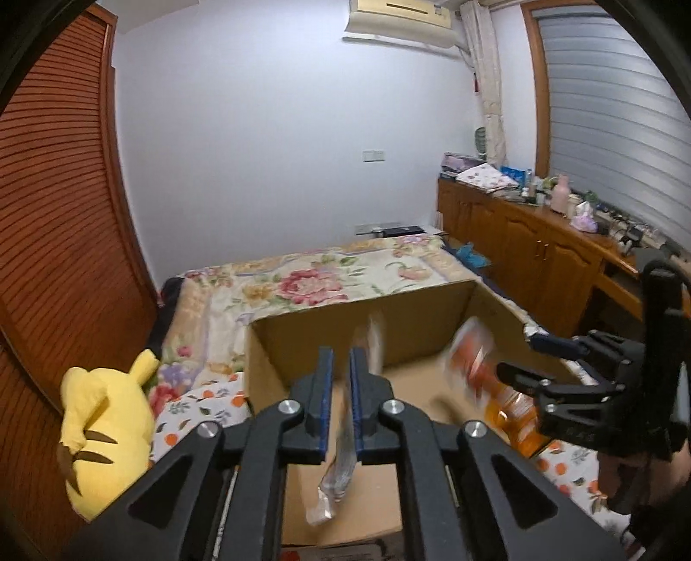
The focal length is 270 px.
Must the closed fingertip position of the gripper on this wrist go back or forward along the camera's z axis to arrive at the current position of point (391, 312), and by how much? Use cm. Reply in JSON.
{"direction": "forward", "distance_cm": 19.6}

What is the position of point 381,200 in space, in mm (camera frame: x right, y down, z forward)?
(321, -711, 2097)

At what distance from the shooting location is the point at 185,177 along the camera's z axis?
1.569 metres

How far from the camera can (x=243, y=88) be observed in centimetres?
136.5

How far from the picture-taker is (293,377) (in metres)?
0.337

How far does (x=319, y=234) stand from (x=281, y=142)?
79.8 centimetres

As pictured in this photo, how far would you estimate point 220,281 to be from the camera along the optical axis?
1.129m

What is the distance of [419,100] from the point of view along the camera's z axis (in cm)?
168.9

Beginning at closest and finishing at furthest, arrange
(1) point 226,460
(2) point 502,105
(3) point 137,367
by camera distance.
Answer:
1. (1) point 226,460
2. (3) point 137,367
3. (2) point 502,105

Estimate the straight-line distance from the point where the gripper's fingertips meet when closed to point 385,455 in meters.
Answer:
0.066

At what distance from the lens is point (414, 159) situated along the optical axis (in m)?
1.960

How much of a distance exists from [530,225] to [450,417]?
146.3 cm

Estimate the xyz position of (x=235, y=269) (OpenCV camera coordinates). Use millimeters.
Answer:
(-528, -82, 1229)

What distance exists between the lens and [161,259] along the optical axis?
181.2cm

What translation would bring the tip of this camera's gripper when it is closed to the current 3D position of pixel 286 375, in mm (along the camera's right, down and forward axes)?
(-74, 83, 202)

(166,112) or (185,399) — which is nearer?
(185,399)

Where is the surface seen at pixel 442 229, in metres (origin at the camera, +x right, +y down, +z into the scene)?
(0.890, -0.507, 2.217)

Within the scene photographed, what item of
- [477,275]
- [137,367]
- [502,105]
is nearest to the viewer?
[137,367]

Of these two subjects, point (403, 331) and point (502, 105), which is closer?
point (403, 331)

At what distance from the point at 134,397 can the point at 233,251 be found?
5.529ft

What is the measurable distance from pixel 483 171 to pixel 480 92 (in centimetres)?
72.5

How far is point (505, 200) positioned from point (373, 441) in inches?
71.68

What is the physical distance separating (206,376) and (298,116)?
1.734 m

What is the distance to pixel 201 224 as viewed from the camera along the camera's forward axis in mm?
1791

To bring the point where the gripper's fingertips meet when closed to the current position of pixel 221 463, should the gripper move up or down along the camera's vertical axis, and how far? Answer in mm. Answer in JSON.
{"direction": "down", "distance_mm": 17}

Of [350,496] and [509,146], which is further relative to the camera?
[509,146]

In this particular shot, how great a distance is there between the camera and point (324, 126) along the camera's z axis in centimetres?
167.3
